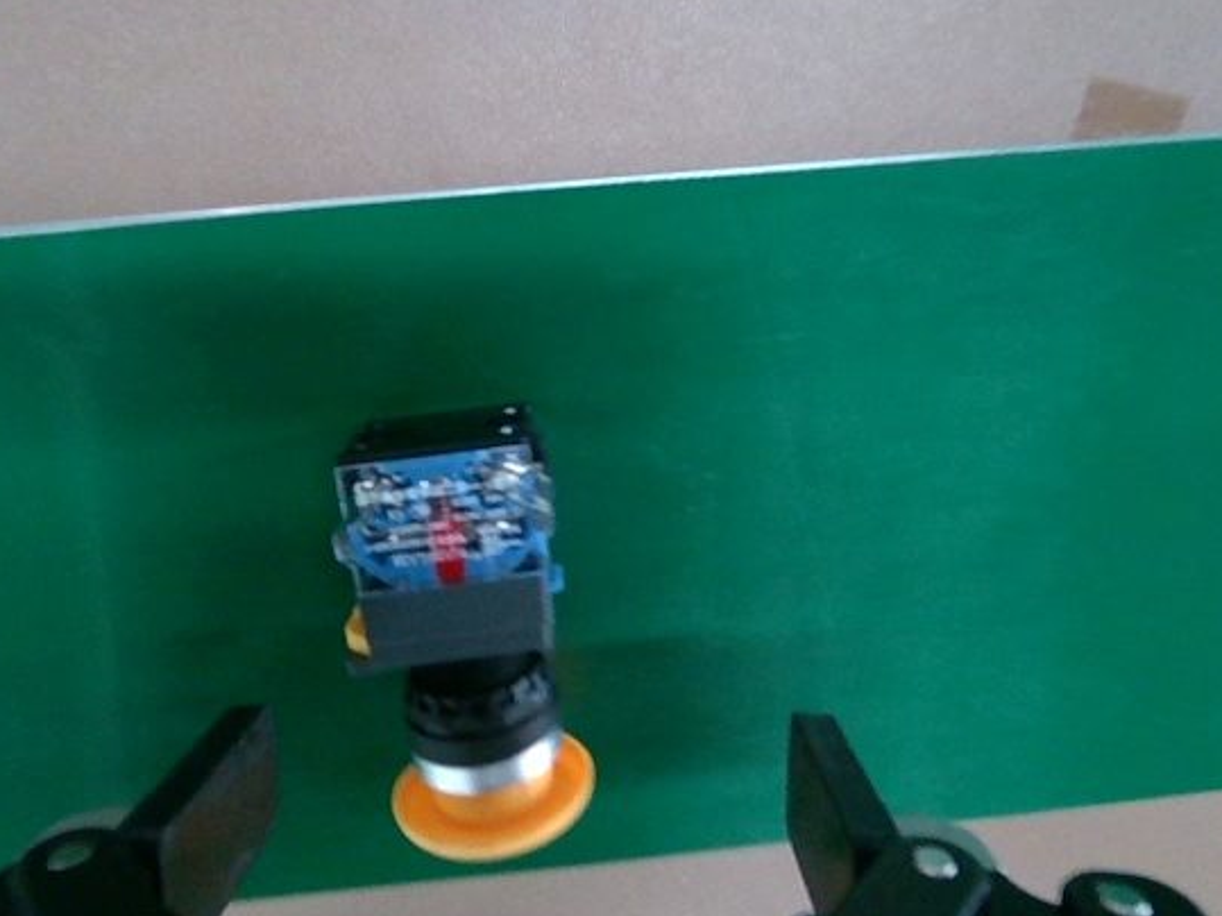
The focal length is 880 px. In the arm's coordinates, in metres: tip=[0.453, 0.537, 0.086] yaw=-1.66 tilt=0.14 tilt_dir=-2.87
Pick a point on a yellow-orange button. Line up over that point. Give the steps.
Yellow-orange button: at (495, 806)
Going straight down, the gripper lands at: (539, 735)
Error right in the image: about -0.008 m
Error up in the image: about -0.010 m
Image right, in the arm's axes = (cos(yaw), sin(yaw)) = (cos(-1.66), sin(-1.66)) = (-0.089, -0.996)
Image up, in the arm's axes = (-sin(yaw), cos(yaw)) = (0.996, -0.089)
Move = error right * image right + error up * image up = -0.008 * (-0.089, -0.996) + (-0.010) * (0.996, -0.089) = (-0.009, 0.009) m
New position = tip + move = (0.453, 0.537) + (-0.009, 0.009) = (0.444, 0.546) m
Length of the move = sqrt((-0.009)^2 + 0.009^2) = 0.013 m
Lined up already (within 0.02 m)? 0.013 < 0.02, so yes
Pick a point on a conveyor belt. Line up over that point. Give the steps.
Conveyor belt: at (887, 459)
Going straight down, the gripper lands at: (539, 735)
Error right in the image: about 0.072 m
Error up in the image: about 0.046 m
Image right, in the arm's axes = (cos(yaw), sin(yaw)) = (cos(-1.66), sin(-1.66)) = (-0.089, -0.996)
Image up, in the arm's axes = (-sin(yaw), cos(yaw)) = (0.996, -0.089)
Move = error right * image right + error up * image up = 0.072 * (-0.089, -0.996) + 0.046 * (0.996, -0.089) = (0.039, -0.076) m
New position = tip + move = (0.453, 0.537) + (0.039, -0.076) = (0.492, 0.461) m
Length of the move = sqrt(0.039^2 + (-0.076)^2) = 0.085 m
Lined up already (within 0.02 m)? 0.085 >= 0.02, so no
